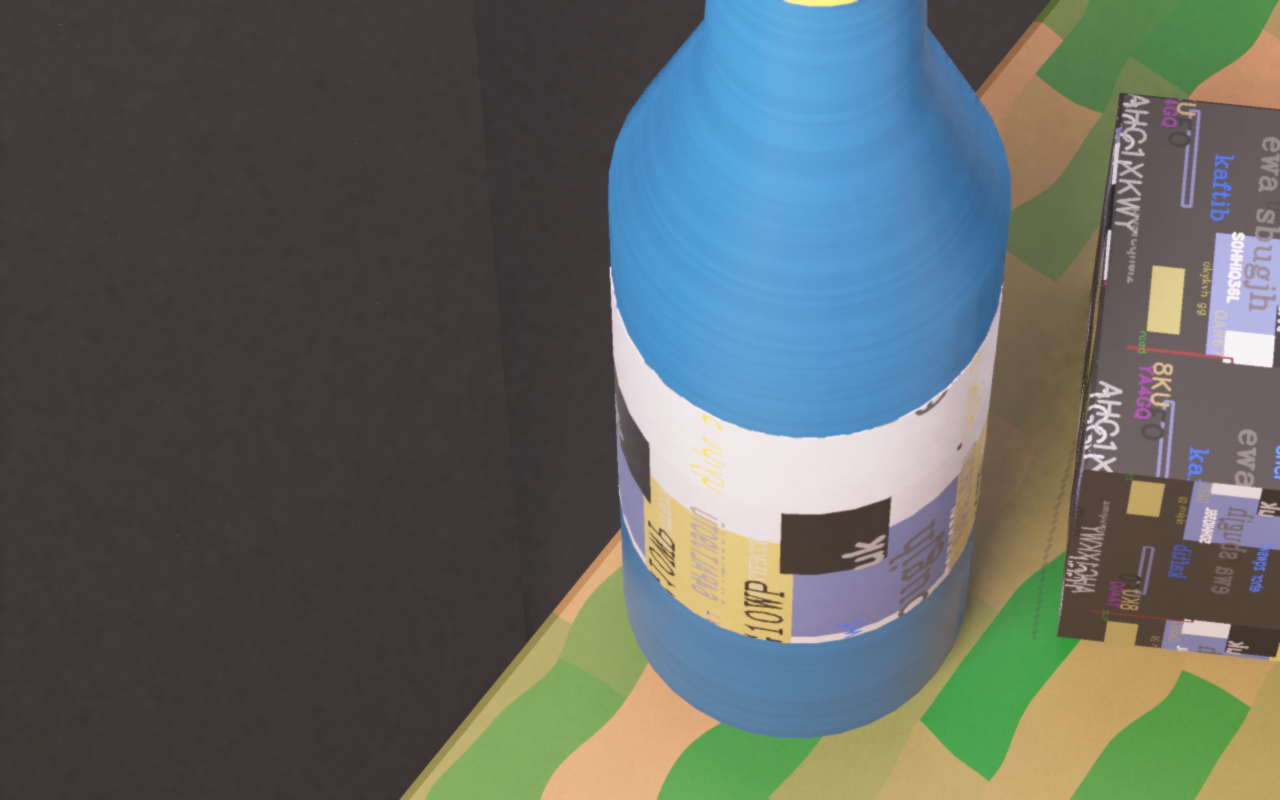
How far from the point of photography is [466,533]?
5.215 ft

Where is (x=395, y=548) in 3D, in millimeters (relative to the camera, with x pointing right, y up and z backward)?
(-77, -47, -1536)

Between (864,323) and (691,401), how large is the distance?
38mm

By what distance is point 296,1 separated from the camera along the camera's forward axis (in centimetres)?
123.0

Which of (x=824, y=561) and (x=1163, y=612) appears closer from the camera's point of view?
(x=824, y=561)

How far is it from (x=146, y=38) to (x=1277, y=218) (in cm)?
43.4

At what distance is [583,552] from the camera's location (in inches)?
68.81

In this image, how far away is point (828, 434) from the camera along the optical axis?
2.384 ft

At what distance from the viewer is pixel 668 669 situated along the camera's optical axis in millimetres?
828

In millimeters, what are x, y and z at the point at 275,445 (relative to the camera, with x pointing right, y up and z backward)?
(-105, -13, -1394)

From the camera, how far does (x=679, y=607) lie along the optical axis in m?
0.80

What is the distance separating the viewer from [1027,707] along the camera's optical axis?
83.2 centimetres

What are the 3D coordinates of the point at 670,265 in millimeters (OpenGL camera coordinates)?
(4, 20, -706)

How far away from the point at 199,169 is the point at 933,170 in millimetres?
567

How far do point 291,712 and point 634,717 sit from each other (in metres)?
0.72

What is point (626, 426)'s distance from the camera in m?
0.77

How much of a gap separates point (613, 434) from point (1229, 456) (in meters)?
1.00

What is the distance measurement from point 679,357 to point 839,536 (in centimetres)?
5.4

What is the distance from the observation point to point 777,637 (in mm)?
793
